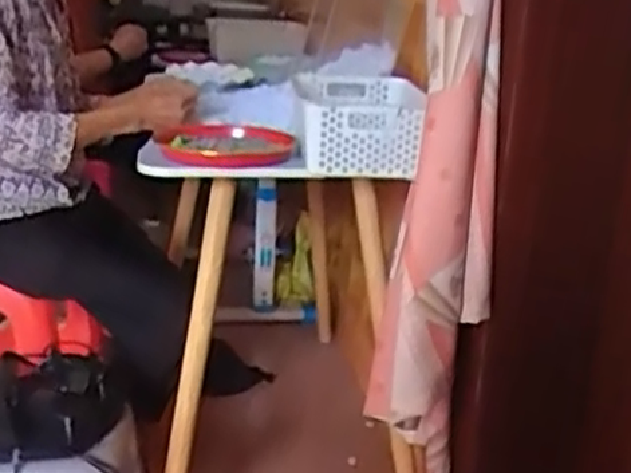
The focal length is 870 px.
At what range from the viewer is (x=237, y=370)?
2213 millimetres

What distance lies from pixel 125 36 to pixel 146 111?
3.123 feet

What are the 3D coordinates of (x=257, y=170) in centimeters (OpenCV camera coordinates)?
(-8.7, -10.0, 133.9)

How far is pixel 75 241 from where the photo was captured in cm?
162.8

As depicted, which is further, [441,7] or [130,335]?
[130,335]

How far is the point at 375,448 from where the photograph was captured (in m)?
2.07

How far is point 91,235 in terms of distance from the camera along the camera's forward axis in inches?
64.77

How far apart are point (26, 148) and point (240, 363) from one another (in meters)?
0.95

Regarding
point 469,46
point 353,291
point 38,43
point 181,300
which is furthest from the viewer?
point 353,291

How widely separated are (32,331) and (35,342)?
0.77 inches

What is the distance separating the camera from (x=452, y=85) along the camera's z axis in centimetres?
127.5

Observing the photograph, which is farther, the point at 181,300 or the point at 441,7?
the point at 181,300

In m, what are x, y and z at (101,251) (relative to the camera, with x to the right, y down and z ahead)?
(-0.399, 0.028, 1.653)

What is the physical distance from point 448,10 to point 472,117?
15.4cm

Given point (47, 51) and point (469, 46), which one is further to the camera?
point (47, 51)

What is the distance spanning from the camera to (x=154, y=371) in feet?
5.51

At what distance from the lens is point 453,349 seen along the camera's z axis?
4.351ft

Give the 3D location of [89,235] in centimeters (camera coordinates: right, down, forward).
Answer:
(-41.9, -0.2, 164.3)

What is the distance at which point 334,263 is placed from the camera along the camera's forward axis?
98.50 inches

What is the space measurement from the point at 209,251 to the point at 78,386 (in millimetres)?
301

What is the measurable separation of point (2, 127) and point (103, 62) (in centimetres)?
101.5

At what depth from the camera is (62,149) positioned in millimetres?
1437

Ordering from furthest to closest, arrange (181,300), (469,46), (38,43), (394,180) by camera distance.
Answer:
1. (181,300)
2. (38,43)
3. (394,180)
4. (469,46)
